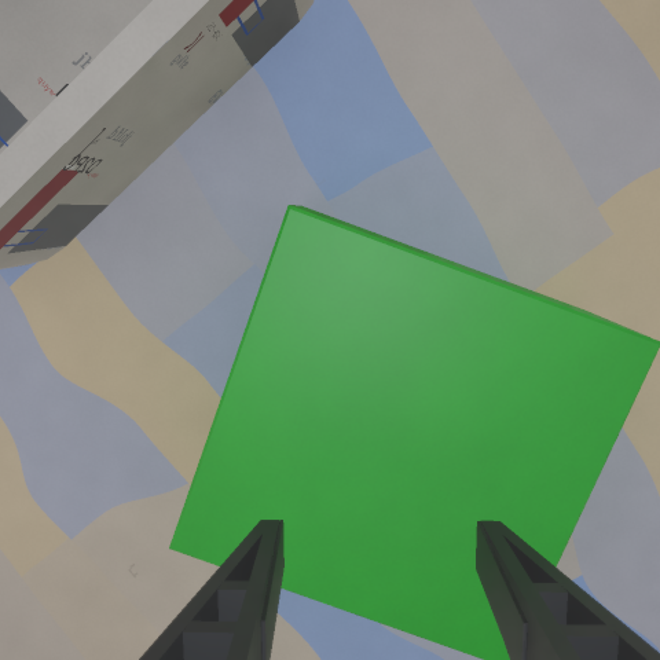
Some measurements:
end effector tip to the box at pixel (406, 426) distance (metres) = 0.032
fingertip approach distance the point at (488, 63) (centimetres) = 7.7
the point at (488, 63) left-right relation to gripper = right
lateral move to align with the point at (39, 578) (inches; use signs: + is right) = -4.4
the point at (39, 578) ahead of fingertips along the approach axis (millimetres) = 80
